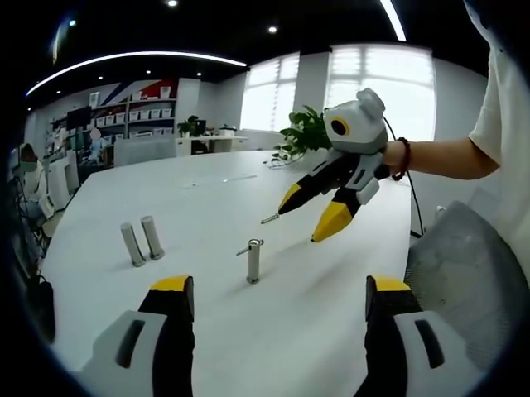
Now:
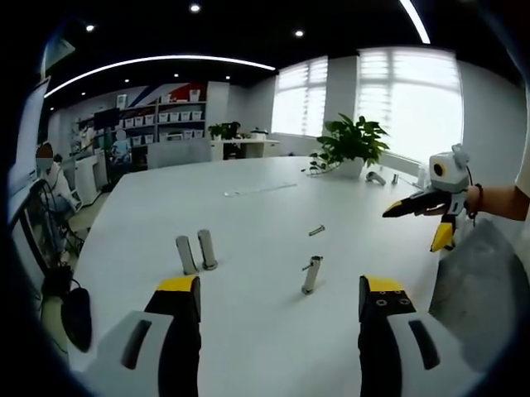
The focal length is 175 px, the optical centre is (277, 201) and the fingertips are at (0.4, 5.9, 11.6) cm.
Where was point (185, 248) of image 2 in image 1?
[130, 237]
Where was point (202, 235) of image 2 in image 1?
[145, 222]
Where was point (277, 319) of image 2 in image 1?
[218, 310]
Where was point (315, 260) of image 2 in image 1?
[253, 244]
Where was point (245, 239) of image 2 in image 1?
[194, 229]
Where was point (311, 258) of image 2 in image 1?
[249, 241]
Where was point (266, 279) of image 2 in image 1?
[210, 267]
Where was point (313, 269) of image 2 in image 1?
[252, 254]
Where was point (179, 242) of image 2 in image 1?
[124, 231]
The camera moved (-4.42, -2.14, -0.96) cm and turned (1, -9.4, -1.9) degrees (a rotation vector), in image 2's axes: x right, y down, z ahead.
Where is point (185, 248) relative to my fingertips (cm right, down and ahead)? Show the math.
Same point in image 1: (130, 237)
Lens distortion: too large to triangulate
Estimated depth ≈ 21.4 cm
Right of the camera ≈ -12.8 cm
Down from the camera ≈ 6.5 cm
Offset = (right, down, depth) - fingertips = (-12.8, 6.5, 21.4) - (0.4, 5.9, 11.6) = (-13.2, 0.6, 9.8) cm
Would closing now pinch that exact spot? no
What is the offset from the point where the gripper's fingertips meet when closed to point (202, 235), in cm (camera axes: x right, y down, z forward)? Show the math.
Same point in image 1: (145, 222)
Lens distortion: too large to triangulate
Estimated depth ≈ 22.9 cm
Right of the camera ≈ -10.6 cm
Down from the camera ≈ 4.8 cm
Offset = (right, down, depth) - fingertips = (-10.6, 4.8, 22.9) - (0.4, 5.9, 11.6) = (-11.0, -1.1, 11.3) cm
Would closing now pinch that exact spot? no
